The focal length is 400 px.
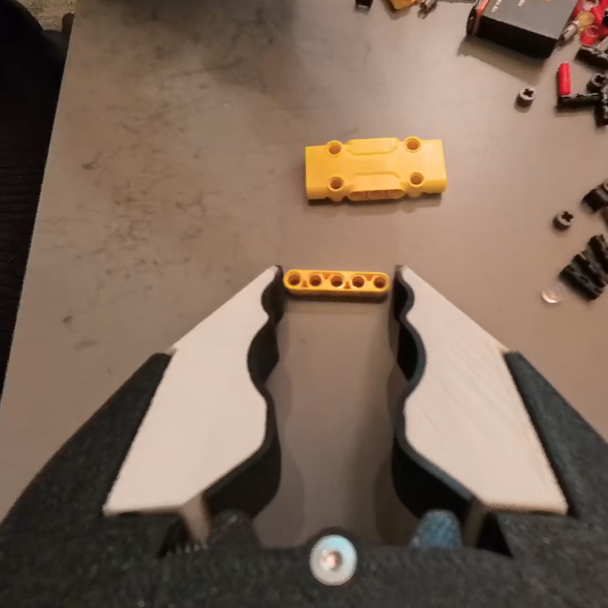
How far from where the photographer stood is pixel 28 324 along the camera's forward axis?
0.166 metres

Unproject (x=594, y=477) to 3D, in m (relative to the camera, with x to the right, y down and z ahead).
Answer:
(0.050, 0.029, 0.061)

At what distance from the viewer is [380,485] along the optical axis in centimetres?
13.3

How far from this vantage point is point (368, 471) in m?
0.135

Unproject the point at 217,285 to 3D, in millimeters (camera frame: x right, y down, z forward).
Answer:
(-33, -7, 162)

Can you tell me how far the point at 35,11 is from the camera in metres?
1.258

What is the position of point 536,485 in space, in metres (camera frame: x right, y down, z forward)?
(0.039, 0.030, 0.061)

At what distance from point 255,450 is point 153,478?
0.017m

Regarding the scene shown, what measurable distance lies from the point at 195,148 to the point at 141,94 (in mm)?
40

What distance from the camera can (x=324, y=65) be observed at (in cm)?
18.6

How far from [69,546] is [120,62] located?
0.209m

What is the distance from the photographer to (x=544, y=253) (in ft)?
0.488

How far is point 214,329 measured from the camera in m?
0.105

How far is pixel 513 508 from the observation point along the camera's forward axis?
0.059m

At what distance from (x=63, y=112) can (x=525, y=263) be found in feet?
0.699

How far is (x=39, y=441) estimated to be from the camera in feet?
0.499
